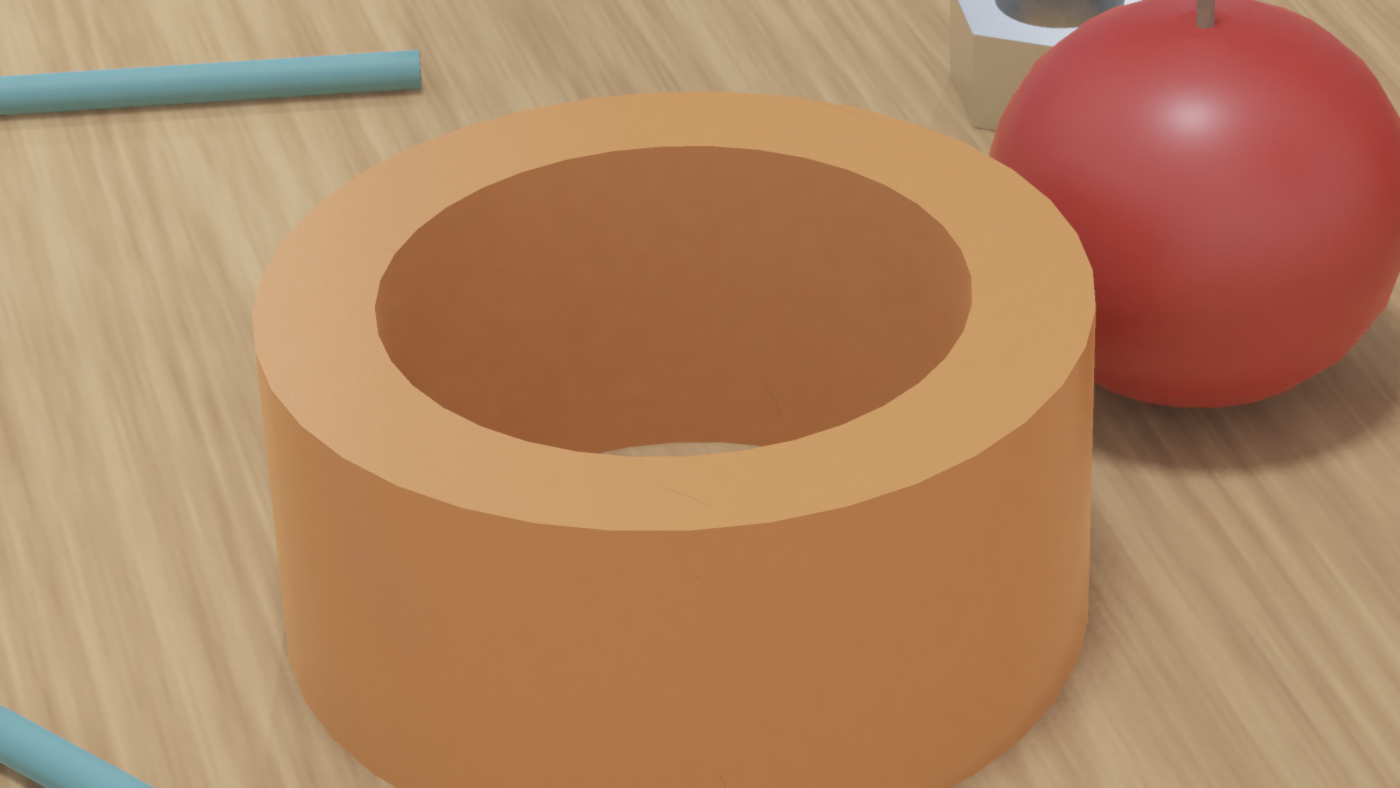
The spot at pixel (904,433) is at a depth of 0.477 metres.
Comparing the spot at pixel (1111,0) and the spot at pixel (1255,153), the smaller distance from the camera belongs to the spot at pixel (1255,153).
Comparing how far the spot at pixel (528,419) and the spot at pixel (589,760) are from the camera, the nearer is the spot at pixel (589,760).
